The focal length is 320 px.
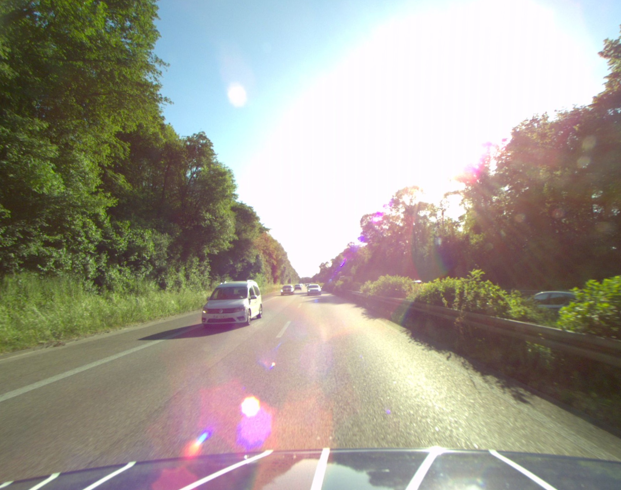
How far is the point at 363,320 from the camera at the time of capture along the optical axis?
1313cm

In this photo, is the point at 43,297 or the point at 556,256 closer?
the point at 43,297

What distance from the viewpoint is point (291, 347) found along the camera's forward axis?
8.40 meters

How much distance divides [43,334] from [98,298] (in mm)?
7497

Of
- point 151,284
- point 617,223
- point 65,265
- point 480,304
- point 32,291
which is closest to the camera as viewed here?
point 480,304

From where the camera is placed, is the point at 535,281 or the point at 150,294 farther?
the point at 535,281

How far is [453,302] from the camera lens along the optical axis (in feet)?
29.4

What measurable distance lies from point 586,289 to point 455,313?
869 inches

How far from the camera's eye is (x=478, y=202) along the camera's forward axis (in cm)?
5695

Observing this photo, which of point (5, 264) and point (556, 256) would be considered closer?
point (5, 264)

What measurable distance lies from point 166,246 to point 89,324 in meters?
13.8

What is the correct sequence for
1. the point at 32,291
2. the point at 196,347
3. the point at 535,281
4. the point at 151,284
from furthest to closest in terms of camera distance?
the point at 535,281
the point at 151,284
the point at 32,291
the point at 196,347

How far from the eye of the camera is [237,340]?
9.89 metres

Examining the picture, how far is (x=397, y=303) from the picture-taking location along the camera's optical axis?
13.3 metres

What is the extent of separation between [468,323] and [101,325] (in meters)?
12.6

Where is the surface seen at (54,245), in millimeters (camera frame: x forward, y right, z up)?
(16024, -11945, -143)

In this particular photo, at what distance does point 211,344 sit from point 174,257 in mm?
20053

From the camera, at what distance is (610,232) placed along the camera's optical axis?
83.1 feet

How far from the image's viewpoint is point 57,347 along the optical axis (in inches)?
385

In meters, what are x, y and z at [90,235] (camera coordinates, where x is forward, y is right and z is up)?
(17.59, -11.26, 0.34)

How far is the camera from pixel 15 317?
11.4 metres

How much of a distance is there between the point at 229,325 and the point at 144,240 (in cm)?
1425

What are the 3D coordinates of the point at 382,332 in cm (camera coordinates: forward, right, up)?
(1001, 234, -281)
